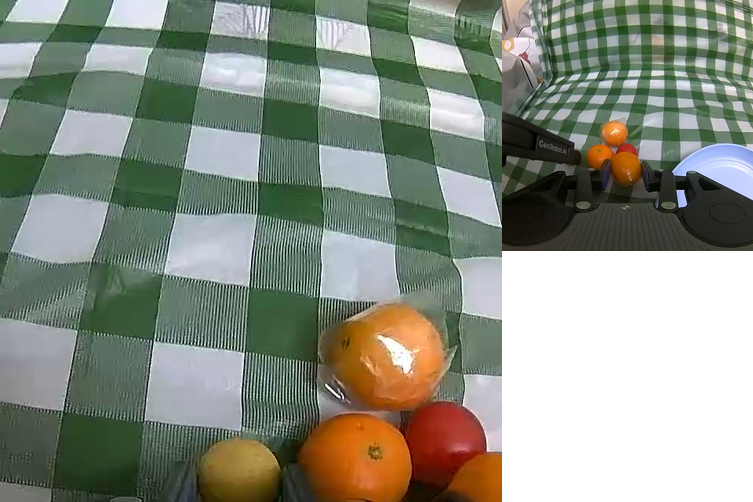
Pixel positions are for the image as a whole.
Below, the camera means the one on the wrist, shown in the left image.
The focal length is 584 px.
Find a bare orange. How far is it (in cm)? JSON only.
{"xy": [357, 460], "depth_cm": 17.6}
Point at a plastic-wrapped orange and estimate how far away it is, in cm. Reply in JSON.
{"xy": [382, 355], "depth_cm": 18.9}
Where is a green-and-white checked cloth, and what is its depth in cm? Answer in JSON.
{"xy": [181, 189], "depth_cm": 24.1}
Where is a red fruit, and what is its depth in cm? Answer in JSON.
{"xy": [445, 444], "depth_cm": 19.0}
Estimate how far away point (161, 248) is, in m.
0.224
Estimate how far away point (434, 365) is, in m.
0.194
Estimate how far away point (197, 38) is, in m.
0.298
